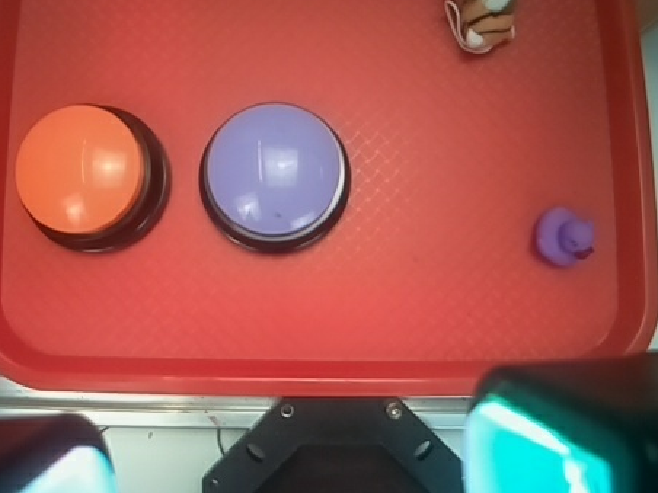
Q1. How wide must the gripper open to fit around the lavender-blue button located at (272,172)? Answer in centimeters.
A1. 8.0 centimeters.

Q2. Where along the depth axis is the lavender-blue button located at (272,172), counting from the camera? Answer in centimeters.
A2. 25.9 centimeters.

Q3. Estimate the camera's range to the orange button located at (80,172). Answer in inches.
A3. 9.9 inches.

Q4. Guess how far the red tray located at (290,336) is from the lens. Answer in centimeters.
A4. 28.5 centimeters.

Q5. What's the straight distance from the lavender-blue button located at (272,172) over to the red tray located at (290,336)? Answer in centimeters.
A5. 9.6 centimeters.

